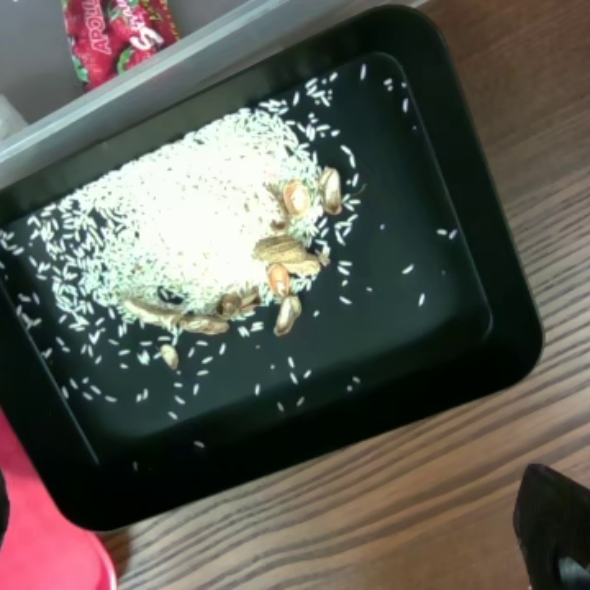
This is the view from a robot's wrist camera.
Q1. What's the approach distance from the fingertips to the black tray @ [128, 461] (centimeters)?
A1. 17.9 centimeters

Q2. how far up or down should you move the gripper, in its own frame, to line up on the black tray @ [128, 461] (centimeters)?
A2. down 15.6 centimeters

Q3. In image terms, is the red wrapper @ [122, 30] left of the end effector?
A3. yep

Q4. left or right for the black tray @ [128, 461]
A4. left

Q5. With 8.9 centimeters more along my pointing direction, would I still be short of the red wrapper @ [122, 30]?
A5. yep

